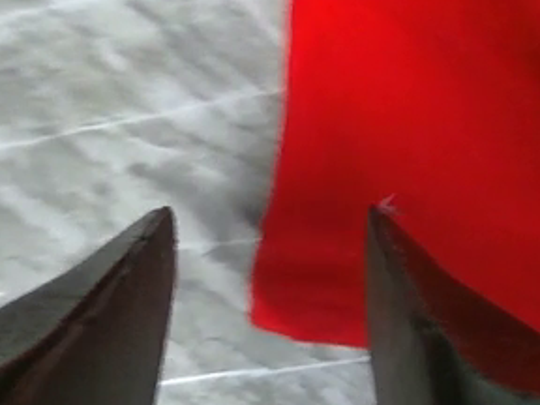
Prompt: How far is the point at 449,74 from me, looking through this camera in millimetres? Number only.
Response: 139

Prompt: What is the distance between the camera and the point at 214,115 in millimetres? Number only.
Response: 159

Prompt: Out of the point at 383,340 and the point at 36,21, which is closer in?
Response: point at 383,340

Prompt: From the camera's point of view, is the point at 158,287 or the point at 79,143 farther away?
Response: point at 79,143

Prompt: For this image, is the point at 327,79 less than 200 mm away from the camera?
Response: yes

